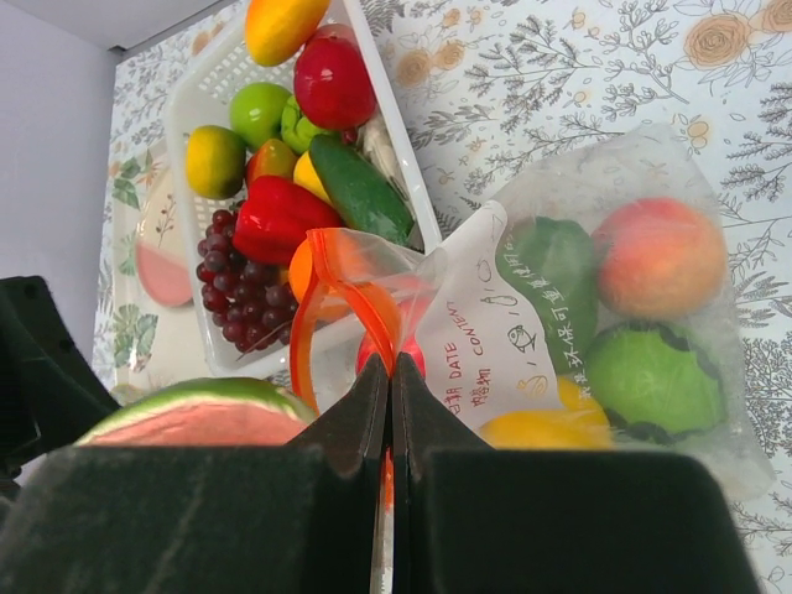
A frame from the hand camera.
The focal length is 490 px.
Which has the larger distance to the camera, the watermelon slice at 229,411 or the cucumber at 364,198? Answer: The cucumber is the more distant one.
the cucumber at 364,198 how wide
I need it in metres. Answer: Maybe 0.044 metres.
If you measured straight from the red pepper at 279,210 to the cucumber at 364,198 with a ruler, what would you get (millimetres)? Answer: Straight line: 87 millimetres.
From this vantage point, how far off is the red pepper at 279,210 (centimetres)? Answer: Approximately 41.8 centimetres.
